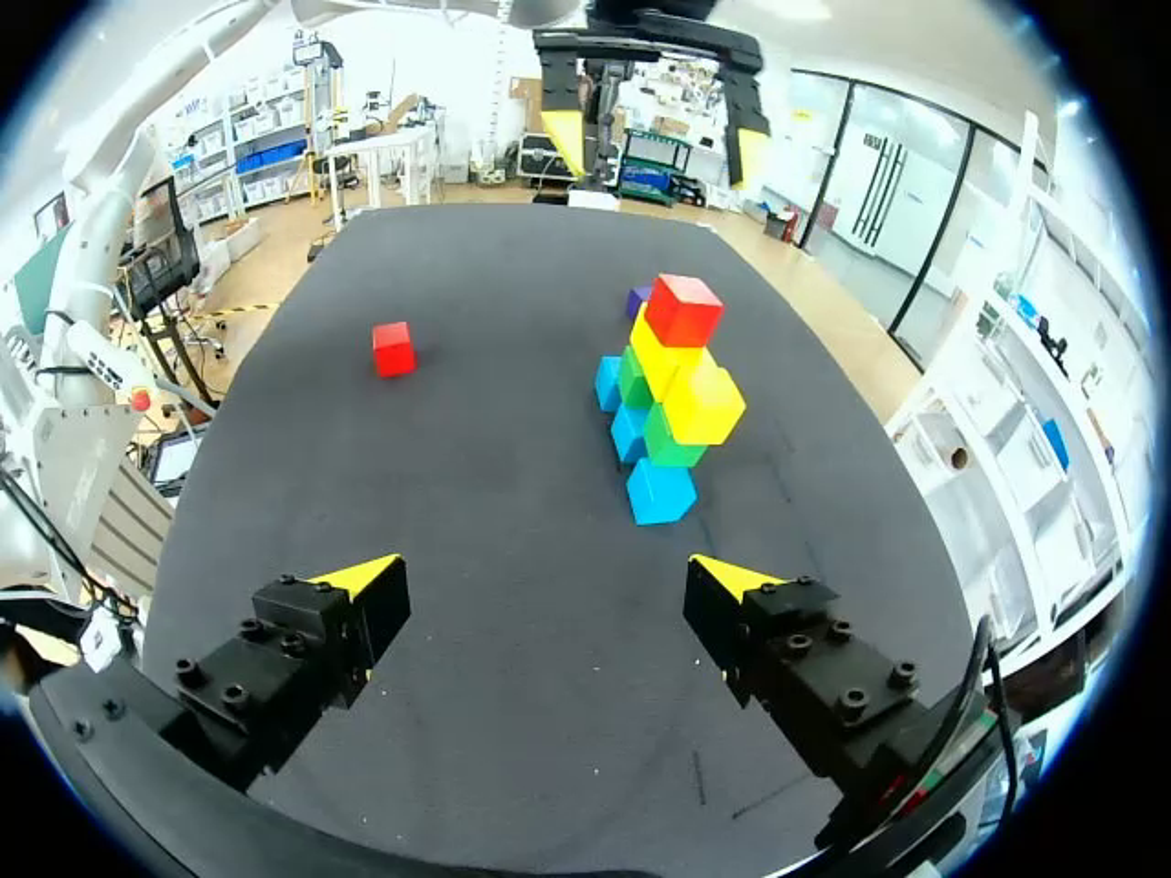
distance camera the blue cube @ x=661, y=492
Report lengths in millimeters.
214 mm
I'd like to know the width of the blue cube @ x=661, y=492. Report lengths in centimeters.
4.0 cm
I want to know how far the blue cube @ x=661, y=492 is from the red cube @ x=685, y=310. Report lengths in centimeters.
10.2 cm
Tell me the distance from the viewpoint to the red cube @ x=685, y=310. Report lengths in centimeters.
18.7 cm
